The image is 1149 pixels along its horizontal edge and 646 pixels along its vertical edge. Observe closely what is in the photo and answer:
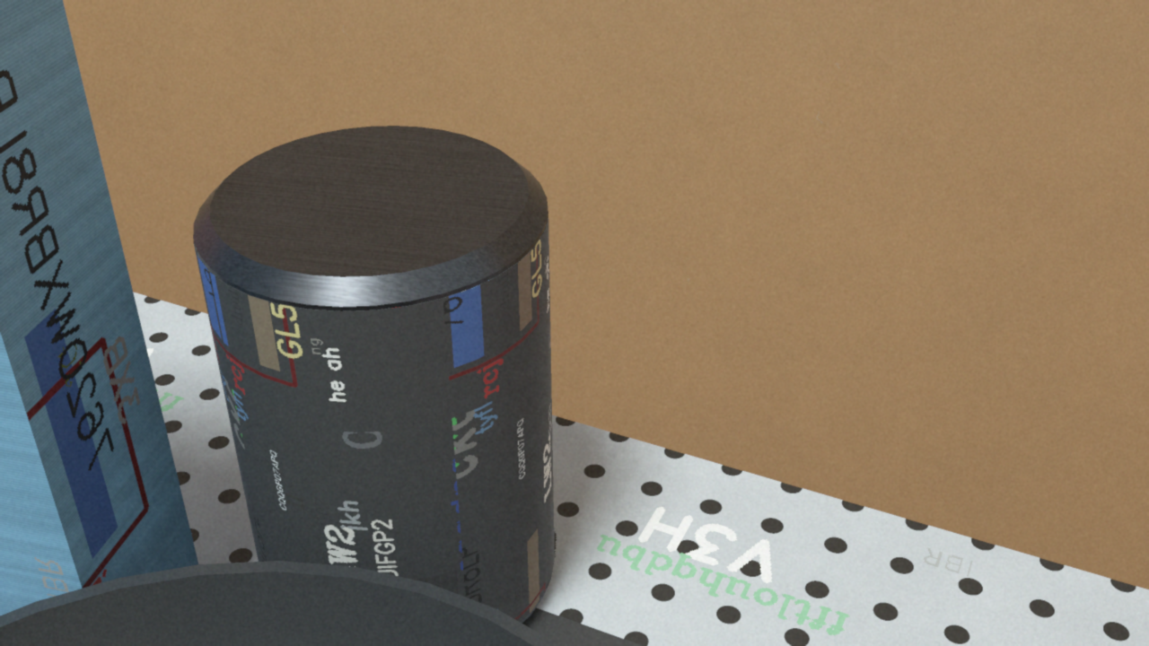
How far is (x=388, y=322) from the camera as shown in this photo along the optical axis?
0.236 m

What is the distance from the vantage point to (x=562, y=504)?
1.126 feet

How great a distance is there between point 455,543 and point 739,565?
0.286ft

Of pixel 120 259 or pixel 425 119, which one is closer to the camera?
pixel 120 259

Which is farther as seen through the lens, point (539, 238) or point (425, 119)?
point (425, 119)

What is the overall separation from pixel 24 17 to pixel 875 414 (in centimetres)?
45.1

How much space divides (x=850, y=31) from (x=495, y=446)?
297 millimetres

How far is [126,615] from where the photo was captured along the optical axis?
0.809 ft

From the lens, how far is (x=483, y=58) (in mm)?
576

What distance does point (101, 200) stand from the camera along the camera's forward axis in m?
0.237

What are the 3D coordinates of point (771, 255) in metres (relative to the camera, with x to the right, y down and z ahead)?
(0.089, -0.031, 0.563)

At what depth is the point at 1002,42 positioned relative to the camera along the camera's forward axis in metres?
0.470

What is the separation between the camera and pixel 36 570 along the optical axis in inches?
9.79

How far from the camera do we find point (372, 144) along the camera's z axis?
0.919ft

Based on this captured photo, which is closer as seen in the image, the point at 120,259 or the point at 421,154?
the point at 120,259

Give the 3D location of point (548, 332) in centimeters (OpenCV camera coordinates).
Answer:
(-0.6, 0.2, 27.5)

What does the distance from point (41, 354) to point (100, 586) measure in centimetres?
5.0

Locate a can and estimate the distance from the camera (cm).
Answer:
(390, 356), 24.0 cm
